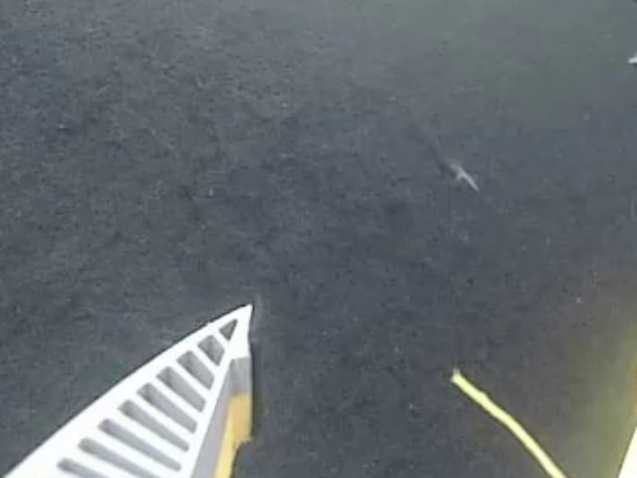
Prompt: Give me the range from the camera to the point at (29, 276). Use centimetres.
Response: The point at (29, 276) is at a depth of 22.9 centimetres.

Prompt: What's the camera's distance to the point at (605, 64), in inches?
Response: The z-distance from the camera to the point at (605, 64) is 14.4 inches.

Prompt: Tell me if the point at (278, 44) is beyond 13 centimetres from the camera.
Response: yep

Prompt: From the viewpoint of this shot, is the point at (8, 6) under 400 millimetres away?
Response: yep

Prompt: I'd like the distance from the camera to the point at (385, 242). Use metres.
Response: Relative to the camera, the point at (385, 242) sits at a depth of 0.270 metres.

